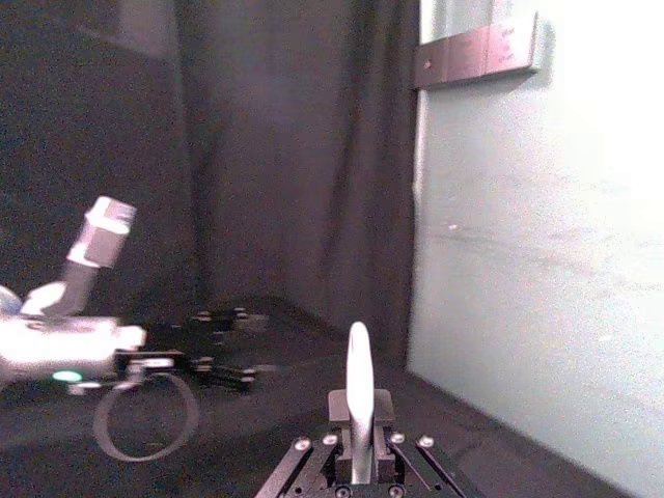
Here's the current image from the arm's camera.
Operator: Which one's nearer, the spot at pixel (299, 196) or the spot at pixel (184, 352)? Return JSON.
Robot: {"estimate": "spot at pixel (184, 352)"}
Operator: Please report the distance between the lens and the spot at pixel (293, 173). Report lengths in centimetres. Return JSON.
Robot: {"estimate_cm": 89.4}
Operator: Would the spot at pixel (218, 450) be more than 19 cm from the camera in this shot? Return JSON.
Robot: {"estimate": true}
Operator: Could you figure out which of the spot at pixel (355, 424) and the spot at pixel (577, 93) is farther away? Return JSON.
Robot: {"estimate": "spot at pixel (577, 93)"}
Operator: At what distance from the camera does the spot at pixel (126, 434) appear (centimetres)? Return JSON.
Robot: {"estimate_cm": 45.2}
